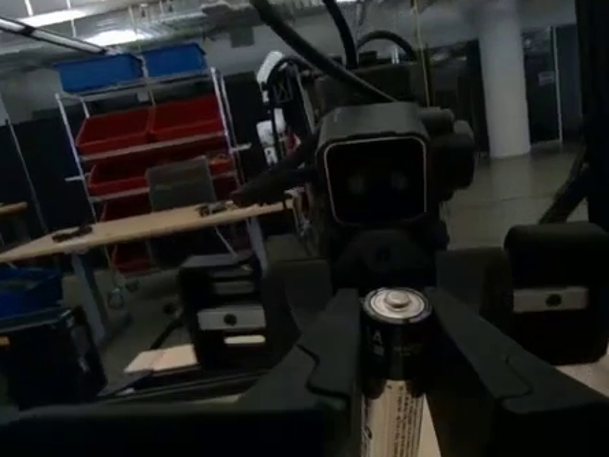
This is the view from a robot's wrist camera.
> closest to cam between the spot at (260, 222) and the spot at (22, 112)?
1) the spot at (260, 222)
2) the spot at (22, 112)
1)
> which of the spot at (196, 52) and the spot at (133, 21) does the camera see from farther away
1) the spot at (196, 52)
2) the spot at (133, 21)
2)
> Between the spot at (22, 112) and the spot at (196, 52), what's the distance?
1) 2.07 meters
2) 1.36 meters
1)
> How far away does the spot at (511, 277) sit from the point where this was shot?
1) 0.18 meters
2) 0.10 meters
1)
